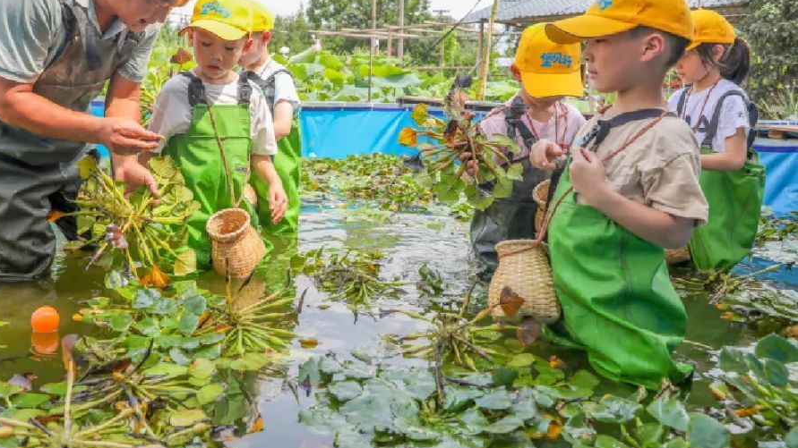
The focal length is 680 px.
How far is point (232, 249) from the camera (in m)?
3.020
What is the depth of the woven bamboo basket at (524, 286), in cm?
241.4
